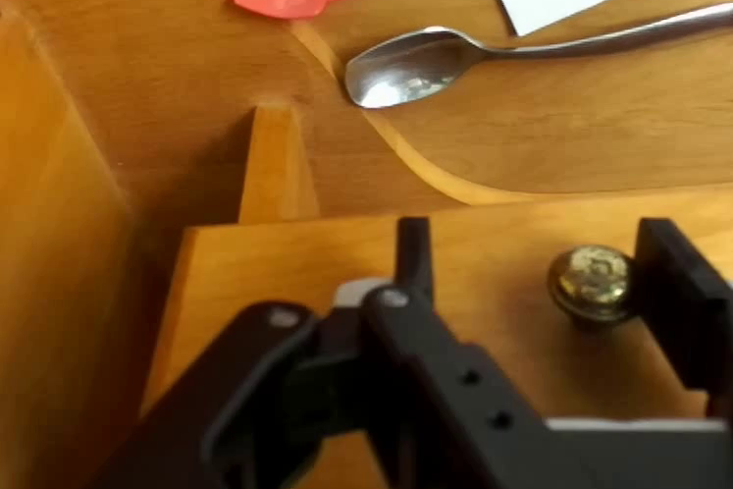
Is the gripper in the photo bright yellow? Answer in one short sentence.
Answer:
No, the gripper is black.
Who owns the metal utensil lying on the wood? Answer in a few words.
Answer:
Can't tell from the photo.
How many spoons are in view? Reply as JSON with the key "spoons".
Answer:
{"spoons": 1}
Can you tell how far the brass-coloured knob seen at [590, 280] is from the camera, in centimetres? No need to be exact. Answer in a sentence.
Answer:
The brass-coloured knob seen at [590, 280] has a depth from the camera of 16 centimeters.
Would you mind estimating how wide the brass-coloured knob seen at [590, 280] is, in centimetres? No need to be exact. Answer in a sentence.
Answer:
For the brass-coloured knob seen at [590, 280], the width is 2 centimeters.
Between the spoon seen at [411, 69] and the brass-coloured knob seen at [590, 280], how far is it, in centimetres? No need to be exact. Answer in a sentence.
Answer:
As the crow flies, the brass-coloured knob seen at [590, 280] to the spoon seen at [411, 69] is 20 centimeters.
